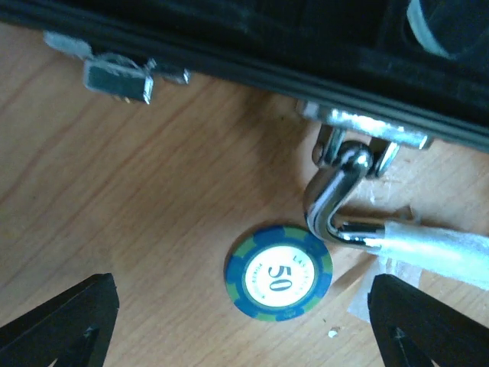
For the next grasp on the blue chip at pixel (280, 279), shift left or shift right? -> right
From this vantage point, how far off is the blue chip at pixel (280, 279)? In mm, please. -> 110
